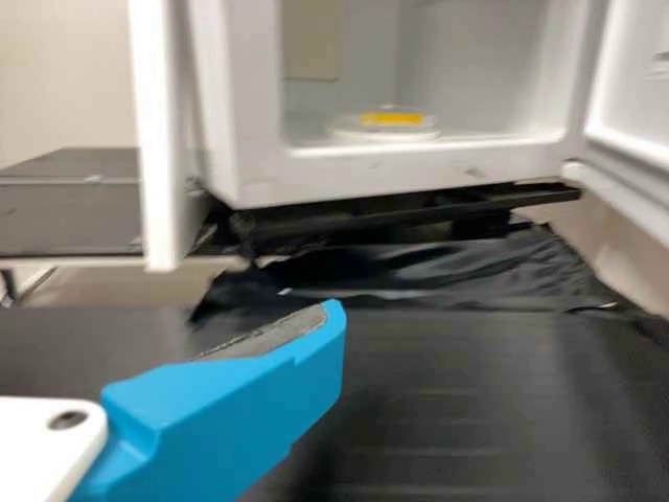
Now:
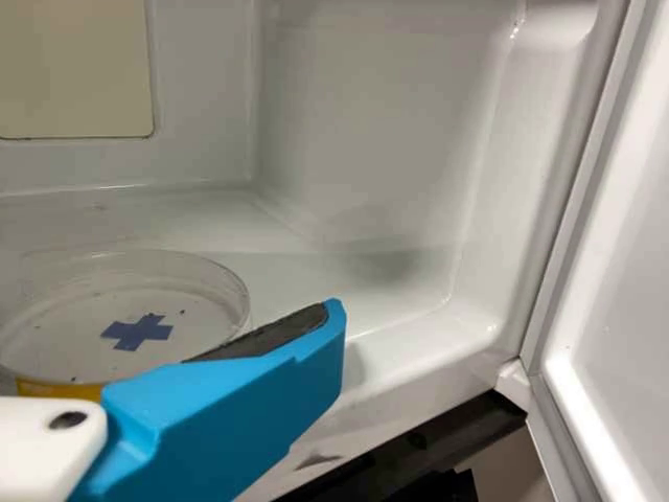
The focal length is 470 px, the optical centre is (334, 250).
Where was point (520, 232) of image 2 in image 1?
[569, 76]
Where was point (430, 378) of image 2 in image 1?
[524, 149]
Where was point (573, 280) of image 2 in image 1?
[595, 85]
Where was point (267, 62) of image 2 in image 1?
[406, 30]
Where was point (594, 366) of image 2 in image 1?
[607, 120]
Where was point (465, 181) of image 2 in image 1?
[538, 59]
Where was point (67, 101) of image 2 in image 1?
[298, 58]
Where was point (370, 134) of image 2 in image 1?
[480, 52]
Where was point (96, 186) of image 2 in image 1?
[307, 111]
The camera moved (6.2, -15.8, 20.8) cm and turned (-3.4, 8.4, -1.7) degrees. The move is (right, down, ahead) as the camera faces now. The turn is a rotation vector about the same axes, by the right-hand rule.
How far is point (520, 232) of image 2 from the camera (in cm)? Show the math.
Match in image 1: (569, 76)
Lens distortion: small
Without the rotation = (569, 76) rotated by (3.4, -8.4, 1.7) degrees = (498, 61)
Shift in y = 61 - 232 = -171 px
Pixels from centre = 61 - 250 = -189 px
Depth = (focal length * move down - pixels from centre * move ahead) / shift = (470 * (-15.8) - (-189) * 20.8) / (-171) = (-7426 - (-3931.2)) / (-171) = -3494.8 / (-171) = 20.4 cm
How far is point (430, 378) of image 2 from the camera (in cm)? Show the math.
Match in image 1: (524, 149)
Lens distortion: small
Without the rotation = (524, 149) rotated by (3.4, -8.4, 1.7) degrees = (453, 129)
Shift in y = 129 - 378 = -249 px
Pixels from centre = 129 - 250 = -121 px
Depth = (focal length * move down - pixels from centre * move ahead) / shift = (470 * (-15.8) - (-121) * 20.8) / (-249) = (-7426 - (-2516.8)) / (-249) = -4909.2 / (-249) = 19.7 cm
